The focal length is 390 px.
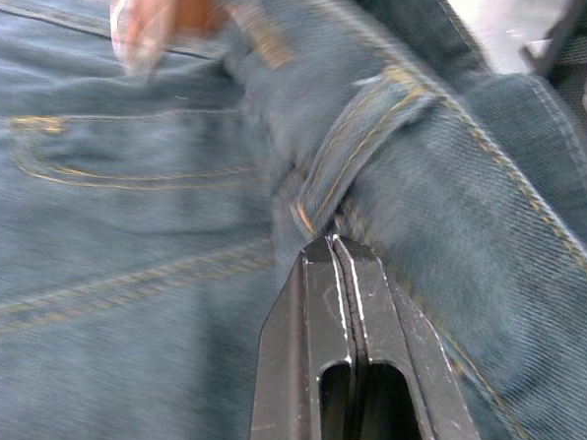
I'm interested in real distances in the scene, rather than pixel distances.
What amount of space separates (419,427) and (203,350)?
0.070m

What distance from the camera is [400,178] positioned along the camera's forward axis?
9.6 cm

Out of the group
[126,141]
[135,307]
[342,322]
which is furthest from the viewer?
[126,141]

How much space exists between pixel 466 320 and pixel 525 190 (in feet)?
0.104

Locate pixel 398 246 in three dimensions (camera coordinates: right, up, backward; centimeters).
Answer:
(2.5, -0.6, -9.4)

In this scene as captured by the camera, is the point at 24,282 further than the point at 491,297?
Yes

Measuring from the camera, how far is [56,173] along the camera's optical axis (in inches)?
5.61

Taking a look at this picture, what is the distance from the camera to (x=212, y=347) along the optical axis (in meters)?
0.108

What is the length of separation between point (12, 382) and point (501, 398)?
0.117 metres

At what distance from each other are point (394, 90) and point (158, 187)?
0.088 meters

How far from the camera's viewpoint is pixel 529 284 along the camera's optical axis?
0.080 metres

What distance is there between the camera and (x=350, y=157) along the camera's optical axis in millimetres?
104

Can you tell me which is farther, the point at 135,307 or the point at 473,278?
the point at 135,307

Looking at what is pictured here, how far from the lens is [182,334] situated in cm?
10.9

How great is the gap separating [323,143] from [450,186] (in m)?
0.038

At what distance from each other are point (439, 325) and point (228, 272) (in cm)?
6.5

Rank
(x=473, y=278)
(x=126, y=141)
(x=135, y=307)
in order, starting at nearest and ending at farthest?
(x=473, y=278), (x=135, y=307), (x=126, y=141)

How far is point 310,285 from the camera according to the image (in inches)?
2.73

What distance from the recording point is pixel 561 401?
78 millimetres

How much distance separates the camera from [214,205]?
0.450 feet

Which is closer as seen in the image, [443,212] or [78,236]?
[443,212]

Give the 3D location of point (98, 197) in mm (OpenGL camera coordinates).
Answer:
(-68, 8, -137)

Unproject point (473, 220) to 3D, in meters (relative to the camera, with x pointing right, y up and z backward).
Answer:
(0.041, 0.000, -0.087)
